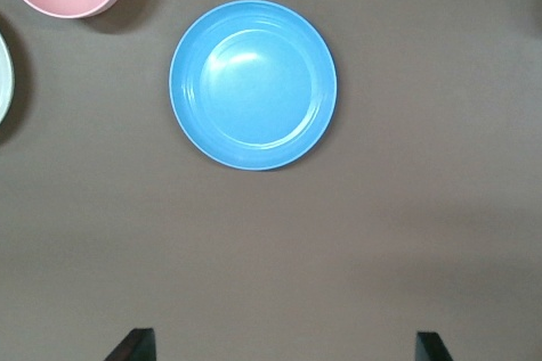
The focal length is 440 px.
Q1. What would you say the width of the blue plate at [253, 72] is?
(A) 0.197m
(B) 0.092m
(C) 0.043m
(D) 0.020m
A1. (A) 0.197m

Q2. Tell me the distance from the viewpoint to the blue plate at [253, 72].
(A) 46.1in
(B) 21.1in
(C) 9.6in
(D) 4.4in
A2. (B) 21.1in

